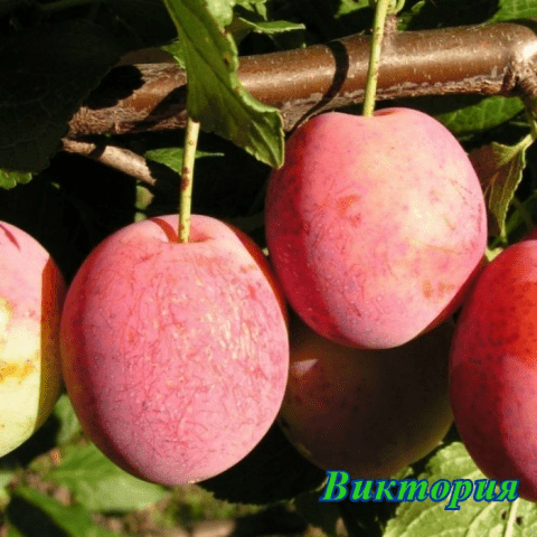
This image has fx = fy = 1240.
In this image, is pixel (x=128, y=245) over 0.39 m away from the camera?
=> No
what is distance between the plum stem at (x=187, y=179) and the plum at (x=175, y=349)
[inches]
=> 1.2 in
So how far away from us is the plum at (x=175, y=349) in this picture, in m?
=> 0.211 m
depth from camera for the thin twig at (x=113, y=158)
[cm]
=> 26.2 cm
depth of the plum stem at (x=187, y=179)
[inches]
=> 8.6 in
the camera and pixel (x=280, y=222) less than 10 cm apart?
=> No
